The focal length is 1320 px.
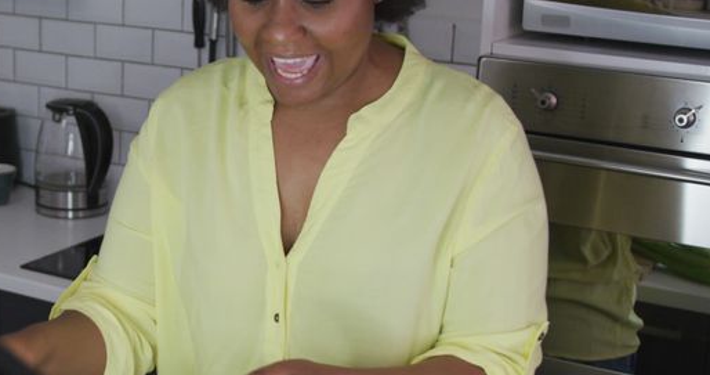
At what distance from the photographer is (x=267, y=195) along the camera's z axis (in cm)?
161

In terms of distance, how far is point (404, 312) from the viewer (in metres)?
1.56

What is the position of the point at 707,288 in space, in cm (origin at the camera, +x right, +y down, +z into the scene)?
(59, 17, 227)

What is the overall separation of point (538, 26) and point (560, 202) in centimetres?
31

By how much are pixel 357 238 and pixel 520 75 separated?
0.84 metres

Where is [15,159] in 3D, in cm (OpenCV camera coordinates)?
(-84, -7, 321)

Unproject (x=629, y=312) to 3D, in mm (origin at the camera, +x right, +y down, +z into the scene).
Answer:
(475, 217, 2338)

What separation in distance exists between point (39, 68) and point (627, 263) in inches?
61.6

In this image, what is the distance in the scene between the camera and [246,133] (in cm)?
165

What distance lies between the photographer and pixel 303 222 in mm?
1613

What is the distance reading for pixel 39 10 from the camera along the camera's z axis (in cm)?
315

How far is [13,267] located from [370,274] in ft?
4.05

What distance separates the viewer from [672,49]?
2.30 m

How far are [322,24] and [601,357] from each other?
109 centimetres

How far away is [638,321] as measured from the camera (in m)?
2.33

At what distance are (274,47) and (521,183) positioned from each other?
1.07 feet

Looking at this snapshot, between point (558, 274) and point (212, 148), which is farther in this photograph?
point (558, 274)

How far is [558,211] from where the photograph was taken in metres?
2.34

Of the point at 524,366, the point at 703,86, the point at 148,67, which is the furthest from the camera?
the point at 148,67

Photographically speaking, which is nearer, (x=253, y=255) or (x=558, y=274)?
(x=253, y=255)

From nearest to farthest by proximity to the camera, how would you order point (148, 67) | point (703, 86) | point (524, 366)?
point (524, 366)
point (703, 86)
point (148, 67)

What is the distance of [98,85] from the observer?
3104 millimetres
